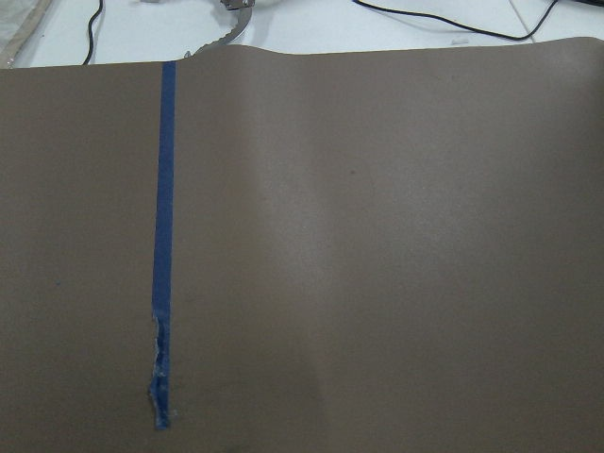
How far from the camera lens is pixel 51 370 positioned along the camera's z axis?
220 mm

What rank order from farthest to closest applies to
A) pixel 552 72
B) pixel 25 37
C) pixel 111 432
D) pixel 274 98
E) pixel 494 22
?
pixel 494 22 > pixel 25 37 > pixel 552 72 > pixel 274 98 > pixel 111 432

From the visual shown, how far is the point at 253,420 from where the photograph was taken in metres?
0.213

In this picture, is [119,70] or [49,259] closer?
[49,259]

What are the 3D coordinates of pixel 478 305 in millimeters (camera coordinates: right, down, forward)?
(100, 43, 249)

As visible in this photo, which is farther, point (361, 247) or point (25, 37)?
point (25, 37)

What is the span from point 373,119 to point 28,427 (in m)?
0.273

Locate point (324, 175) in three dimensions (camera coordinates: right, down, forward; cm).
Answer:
(1.4, -3.6, 28.9)

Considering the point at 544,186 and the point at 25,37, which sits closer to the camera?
the point at 544,186

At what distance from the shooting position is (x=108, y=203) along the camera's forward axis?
0.886 ft

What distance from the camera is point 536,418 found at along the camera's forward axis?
22.0 cm

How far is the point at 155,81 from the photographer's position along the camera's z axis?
0.324 meters

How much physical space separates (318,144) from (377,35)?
29.5 centimetres

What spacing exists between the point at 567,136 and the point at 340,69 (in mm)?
174

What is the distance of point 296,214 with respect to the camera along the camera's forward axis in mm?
273

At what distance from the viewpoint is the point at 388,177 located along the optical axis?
0.291m

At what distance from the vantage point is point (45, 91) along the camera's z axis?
0.314 metres

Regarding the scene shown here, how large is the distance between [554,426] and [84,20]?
588 mm

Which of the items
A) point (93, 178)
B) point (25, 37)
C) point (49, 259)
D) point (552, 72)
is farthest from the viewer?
point (25, 37)

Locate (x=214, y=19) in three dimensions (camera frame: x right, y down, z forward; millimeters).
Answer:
(-104, -248, 518)

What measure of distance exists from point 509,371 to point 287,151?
187 mm

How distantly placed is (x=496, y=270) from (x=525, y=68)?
0.189m

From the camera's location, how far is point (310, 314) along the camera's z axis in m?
0.241
